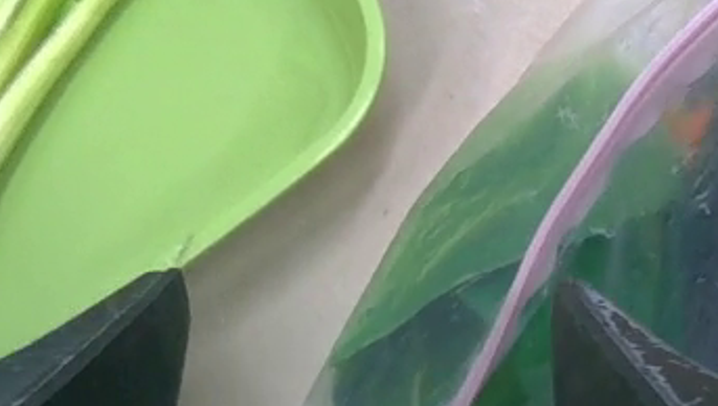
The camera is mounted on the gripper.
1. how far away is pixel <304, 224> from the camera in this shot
Around 46 centimeters.
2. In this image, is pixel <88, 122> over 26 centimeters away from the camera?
Yes
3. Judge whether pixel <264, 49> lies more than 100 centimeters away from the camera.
No
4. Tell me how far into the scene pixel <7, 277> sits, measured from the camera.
It's roughly 47 centimeters from the lens.
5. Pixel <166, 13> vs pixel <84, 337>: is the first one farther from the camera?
Yes
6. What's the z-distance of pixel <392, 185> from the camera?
The camera is 46 centimeters from pixel <392, 185>.
